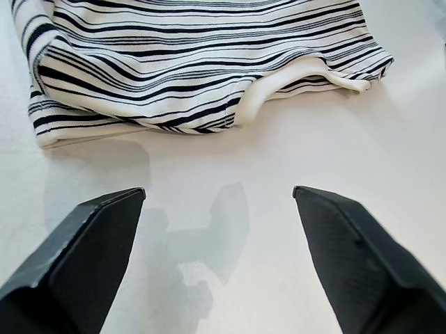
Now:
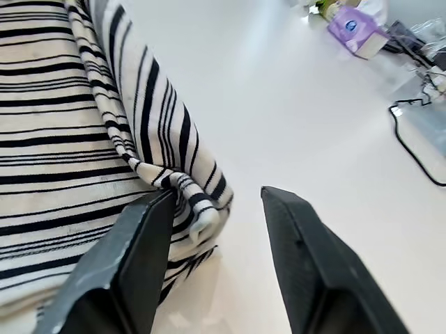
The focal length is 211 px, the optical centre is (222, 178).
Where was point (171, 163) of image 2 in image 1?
moved
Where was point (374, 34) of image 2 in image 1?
out of view
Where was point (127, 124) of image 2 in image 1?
moved
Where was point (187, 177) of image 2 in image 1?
moved
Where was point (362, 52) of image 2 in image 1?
out of view
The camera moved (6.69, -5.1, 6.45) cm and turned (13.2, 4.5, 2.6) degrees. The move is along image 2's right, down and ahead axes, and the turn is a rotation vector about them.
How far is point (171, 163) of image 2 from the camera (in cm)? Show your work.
Same point in image 1: it moved, so can't triangulate
Depth by eye ~ 10.6 cm
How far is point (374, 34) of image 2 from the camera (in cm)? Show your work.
Same point in image 1: out of view, so can't triangulate
Depth by eye ~ 53.1 cm
